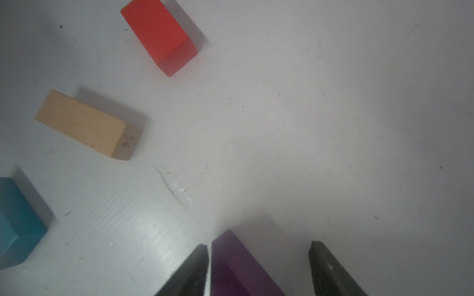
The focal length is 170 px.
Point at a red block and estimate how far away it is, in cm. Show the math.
Position in the image: (163, 38)
Endpoints: (143, 44), (175, 20)
Span in pixels = sqrt((175 - 143)^2 + (44 - 20)^2) = 40 px
Physical span ≈ 2.7 cm
Distance from the camera = focal length * physical span / span in pixels = 170 * 2.7 / 40 = 11.5 cm
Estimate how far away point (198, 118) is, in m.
0.117
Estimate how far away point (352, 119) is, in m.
0.107
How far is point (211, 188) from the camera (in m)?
0.108
